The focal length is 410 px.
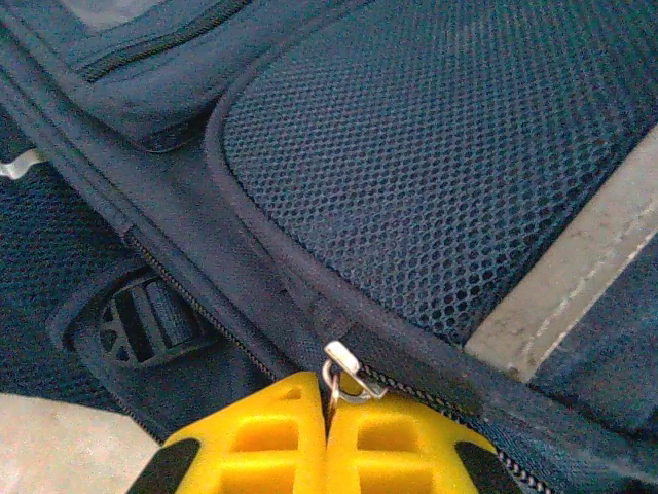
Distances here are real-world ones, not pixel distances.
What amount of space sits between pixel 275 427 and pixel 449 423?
3.1 centimetres

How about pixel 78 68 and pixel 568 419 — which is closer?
pixel 568 419

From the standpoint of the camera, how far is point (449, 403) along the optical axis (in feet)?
0.223

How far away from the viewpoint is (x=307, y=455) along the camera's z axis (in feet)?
0.199

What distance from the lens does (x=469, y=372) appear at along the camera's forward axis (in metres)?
0.062

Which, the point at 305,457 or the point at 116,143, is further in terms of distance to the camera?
the point at 116,143

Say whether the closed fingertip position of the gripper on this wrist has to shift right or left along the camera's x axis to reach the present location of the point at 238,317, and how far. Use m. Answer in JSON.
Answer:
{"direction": "left", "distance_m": 0.024}

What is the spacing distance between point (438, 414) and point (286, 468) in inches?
1.18

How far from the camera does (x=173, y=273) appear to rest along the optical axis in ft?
0.387

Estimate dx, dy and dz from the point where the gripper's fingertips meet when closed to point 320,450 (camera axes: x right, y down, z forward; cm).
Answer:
(-0.1, -0.3, -3.1)

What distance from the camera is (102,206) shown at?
0.424 ft

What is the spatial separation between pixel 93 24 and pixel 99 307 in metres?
0.105

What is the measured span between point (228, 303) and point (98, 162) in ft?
0.222

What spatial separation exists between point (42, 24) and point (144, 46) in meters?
0.040

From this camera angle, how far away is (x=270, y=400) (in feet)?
0.254

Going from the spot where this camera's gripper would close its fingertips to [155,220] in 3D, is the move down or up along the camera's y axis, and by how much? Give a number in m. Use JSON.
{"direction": "up", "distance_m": 0.043}

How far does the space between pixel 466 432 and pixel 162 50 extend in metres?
0.151

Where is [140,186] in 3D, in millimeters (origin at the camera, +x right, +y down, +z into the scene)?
(-58, -20, 128)

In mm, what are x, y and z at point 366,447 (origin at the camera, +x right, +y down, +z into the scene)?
(8, 36, 73)

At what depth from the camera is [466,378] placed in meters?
0.062

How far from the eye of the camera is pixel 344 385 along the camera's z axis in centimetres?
8.3

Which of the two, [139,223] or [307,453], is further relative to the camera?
[139,223]

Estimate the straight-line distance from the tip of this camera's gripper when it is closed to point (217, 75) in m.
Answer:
0.110

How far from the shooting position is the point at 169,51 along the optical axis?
14.4 centimetres

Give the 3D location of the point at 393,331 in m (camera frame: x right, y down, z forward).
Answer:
(0.012, 0.014, 0.067)
